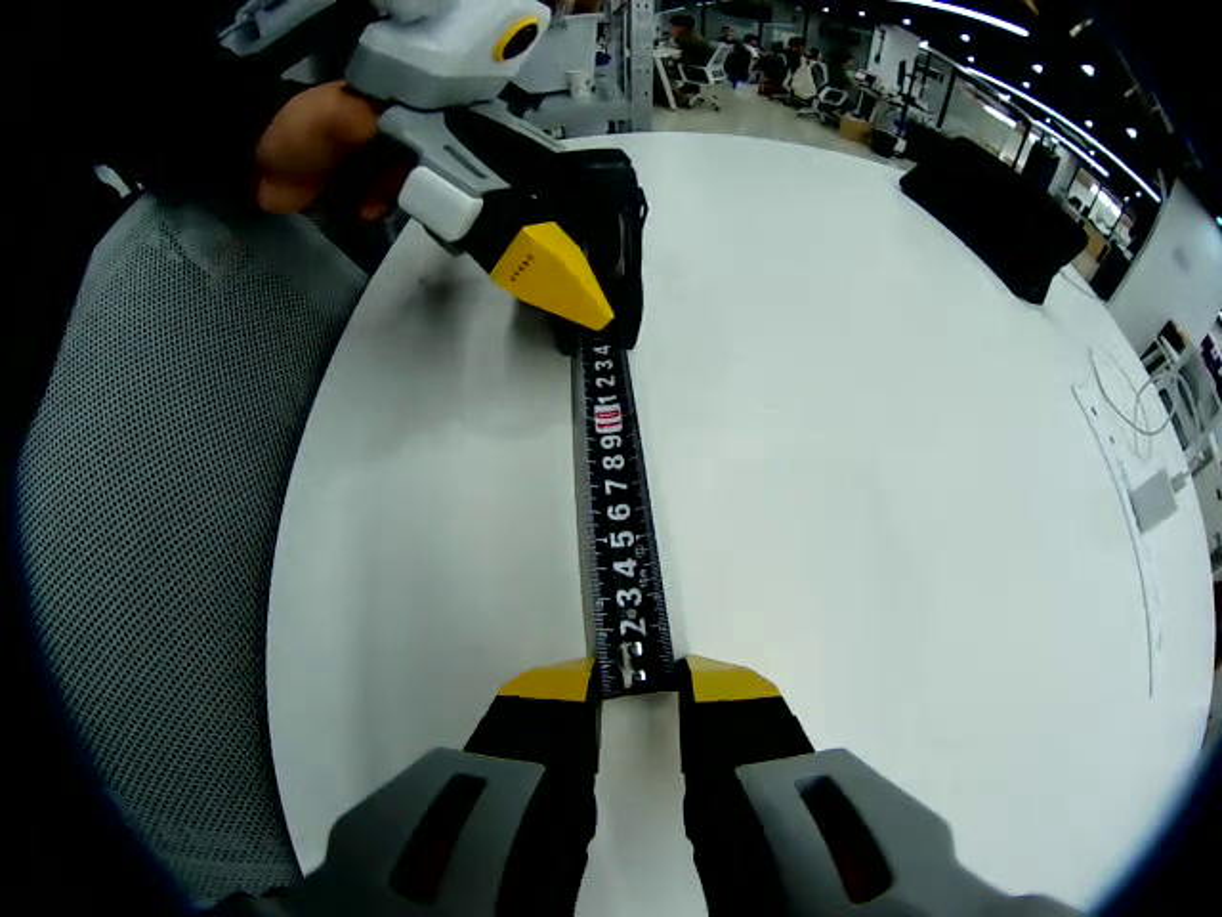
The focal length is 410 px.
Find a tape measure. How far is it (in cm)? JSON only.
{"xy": [625, 597], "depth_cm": 12.2}
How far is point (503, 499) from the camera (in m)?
0.156
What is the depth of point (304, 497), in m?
0.158
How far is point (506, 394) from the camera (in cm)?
18.1
